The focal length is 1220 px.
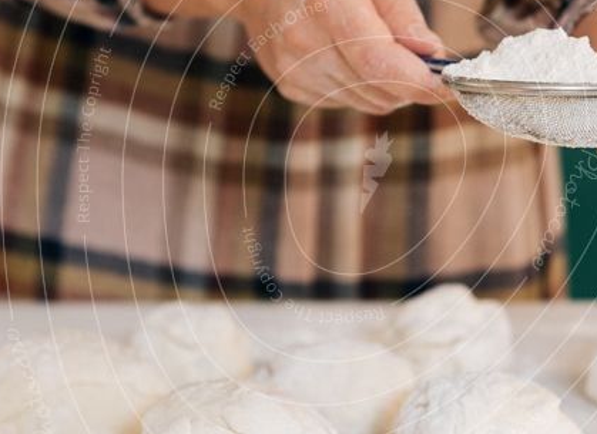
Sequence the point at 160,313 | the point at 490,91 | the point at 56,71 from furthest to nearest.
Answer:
the point at 56,71 > the point at 160,313 > the point at 490,91

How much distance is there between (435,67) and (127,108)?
18.6 inches

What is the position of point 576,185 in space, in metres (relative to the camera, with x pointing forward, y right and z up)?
(1.20, 0.28, 0.03)

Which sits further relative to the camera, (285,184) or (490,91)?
(285,184)

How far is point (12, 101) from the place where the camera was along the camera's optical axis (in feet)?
3.87

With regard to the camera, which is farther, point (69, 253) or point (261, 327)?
point (69, 253)

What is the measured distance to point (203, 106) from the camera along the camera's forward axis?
3.81ft

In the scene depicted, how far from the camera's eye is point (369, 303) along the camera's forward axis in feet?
3.64

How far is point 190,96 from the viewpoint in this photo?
1.16m

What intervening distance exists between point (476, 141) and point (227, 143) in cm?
24

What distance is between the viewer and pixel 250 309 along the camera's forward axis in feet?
3.56

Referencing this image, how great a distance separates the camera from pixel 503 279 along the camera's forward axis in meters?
1.22

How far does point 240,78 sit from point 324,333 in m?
0.28

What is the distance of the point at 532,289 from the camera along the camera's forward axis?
124 centimetres

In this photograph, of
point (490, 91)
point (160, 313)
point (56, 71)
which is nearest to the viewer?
point (490, 91)

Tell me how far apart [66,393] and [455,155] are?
50 cm

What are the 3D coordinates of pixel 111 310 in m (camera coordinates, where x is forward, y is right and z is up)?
(1.09, -0.17, -0.08)

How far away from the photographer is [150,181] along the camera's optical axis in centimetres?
119

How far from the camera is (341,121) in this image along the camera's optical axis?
116 cm

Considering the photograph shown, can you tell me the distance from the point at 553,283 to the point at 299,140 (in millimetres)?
299

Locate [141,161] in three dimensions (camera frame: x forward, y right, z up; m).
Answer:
(1.18, -0.15, 0.05)

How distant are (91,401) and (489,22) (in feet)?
1.59

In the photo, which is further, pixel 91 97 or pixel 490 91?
pixel 91 97
